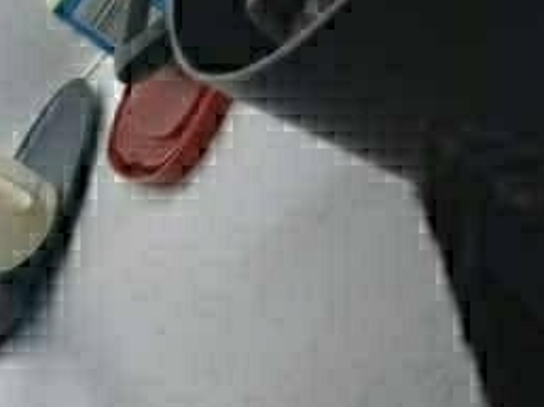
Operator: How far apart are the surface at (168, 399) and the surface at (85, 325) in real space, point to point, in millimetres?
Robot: It comes to 134 mm.
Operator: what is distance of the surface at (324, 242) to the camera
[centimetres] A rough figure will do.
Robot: The depth is 45 cm.
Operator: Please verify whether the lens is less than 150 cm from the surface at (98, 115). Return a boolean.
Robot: True
